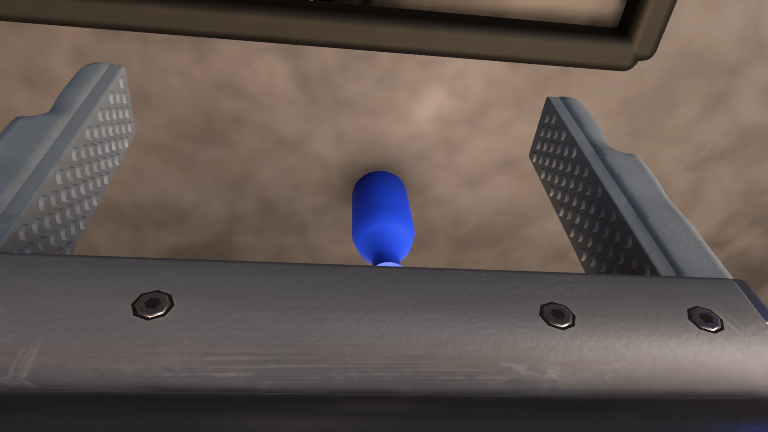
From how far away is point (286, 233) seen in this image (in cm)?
51.2

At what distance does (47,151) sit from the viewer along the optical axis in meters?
0.115

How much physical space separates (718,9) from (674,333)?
422 millimetres

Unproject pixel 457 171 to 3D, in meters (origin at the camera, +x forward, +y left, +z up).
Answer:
(0.483, -0.061, 0.037)

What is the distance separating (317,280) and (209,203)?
43.3 cm

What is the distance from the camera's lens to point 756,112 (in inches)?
18.37

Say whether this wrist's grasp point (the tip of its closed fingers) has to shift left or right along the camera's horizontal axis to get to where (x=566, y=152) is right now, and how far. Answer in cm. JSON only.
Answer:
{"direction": "right", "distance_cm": 5.7}

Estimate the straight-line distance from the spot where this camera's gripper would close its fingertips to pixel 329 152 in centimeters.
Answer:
30.5

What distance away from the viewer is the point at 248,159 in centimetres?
46.3

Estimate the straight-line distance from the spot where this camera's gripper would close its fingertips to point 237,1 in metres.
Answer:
0.217

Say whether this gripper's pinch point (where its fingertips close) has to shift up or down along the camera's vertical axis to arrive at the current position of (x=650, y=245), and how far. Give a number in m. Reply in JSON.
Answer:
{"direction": "down", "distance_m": 0.034}

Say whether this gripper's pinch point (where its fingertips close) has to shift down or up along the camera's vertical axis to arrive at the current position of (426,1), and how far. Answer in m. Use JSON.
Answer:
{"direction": "up", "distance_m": 0.107}

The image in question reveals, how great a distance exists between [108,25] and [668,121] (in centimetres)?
40.8

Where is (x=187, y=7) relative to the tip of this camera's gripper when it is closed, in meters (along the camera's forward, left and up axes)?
(0.175, 0.101, 0.091)

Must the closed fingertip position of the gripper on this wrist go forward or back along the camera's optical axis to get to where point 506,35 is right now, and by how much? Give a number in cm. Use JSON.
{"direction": "forward", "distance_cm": 19.7}

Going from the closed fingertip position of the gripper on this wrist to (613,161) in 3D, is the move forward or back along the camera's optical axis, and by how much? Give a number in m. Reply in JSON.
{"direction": "back", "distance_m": 0.027}

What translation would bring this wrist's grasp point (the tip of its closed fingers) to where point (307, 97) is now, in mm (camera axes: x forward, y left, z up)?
(272, 45, 60)

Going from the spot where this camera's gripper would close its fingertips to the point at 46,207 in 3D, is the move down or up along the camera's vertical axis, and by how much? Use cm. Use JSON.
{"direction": "down", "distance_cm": 2.7}

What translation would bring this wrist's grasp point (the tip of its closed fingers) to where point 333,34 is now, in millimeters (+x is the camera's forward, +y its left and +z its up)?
(189, 19, 80)

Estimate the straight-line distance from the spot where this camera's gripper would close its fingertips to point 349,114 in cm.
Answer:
28.8
